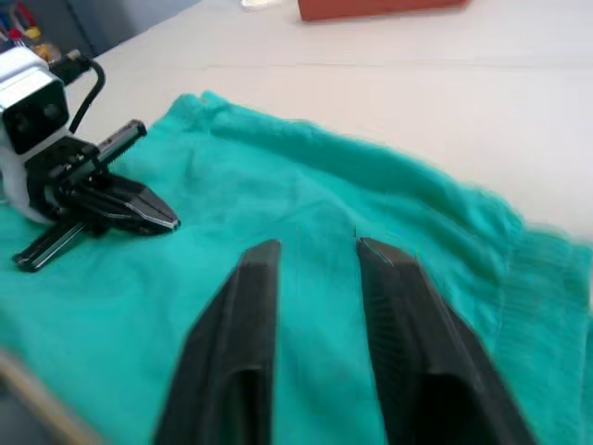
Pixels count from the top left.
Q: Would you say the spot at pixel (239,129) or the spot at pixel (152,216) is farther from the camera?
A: the spot at pixel (239,129)
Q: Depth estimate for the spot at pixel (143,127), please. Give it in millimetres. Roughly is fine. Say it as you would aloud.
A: two hundred sixty-two millimetres
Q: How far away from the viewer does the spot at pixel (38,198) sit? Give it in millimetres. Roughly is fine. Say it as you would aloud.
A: two hundred thirty-three millimetres
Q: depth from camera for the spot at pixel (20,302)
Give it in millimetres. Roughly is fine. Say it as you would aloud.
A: two hundred six millimetres
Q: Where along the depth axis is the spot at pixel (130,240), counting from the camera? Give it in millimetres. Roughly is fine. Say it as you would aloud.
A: two hundred thirty-seven millimetres
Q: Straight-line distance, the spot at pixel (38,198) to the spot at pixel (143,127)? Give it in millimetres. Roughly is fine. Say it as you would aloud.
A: eighty-two millimetres
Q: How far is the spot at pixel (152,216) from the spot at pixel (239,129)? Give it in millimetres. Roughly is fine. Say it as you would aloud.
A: one hundred twelve millimetres
